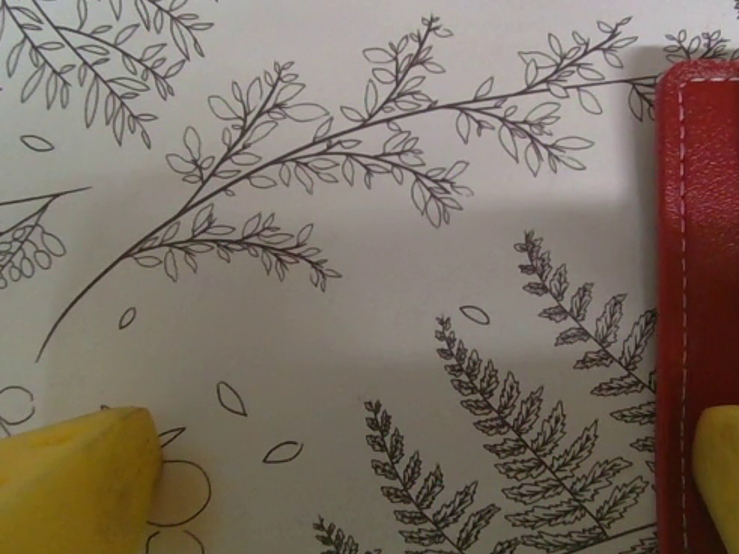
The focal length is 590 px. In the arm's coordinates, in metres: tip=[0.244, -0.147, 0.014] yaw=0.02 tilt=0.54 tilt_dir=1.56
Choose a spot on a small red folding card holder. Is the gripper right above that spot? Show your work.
Small red folding card holder: pixel (705, 101)
Where the gripper would land: (447, 426)
Offset right in the image ≈ 0.041 m
Offset up in the image ≈ 0.051 m
Image right, in the arm's axes = (cos(yaw), sin(yaw)) = (cos(0.02), sin(0.02)) = (1.000, 0.020)
Image up, in the arm's axes = (-sin(yaw), cos(yaw)) = (-0.020, 1.000)
Move = offset right · image right + offset up · image up = 0.041 · (1.000, 0.020) + 0.051 · (-0.020, 1.000) = (0.040, 0.052) m
Target = tip + move = (0.244, -0.147) + (0.040, 0.052) = (0.284, -0.095) m
Distance to move = √(0.040² + 0.052²) = 0.066 m
Lined up (within 0.02 m)? 0.066 ≥ 0.02, so no
